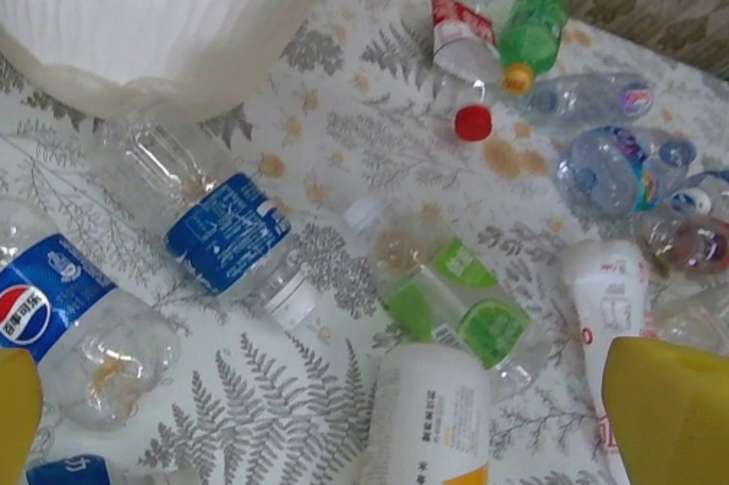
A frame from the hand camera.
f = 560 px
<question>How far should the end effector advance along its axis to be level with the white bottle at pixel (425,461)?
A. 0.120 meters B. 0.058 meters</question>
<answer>A</answer>
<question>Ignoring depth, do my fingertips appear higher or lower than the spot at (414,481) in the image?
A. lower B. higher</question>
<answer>B</answer>
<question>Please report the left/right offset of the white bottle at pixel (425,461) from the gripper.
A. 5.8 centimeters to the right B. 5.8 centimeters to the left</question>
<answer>A</answer>
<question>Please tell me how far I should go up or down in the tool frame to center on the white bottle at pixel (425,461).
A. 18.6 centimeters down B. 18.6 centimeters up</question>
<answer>A</answer>
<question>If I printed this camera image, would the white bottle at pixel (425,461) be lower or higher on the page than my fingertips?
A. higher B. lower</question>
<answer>B</answer>
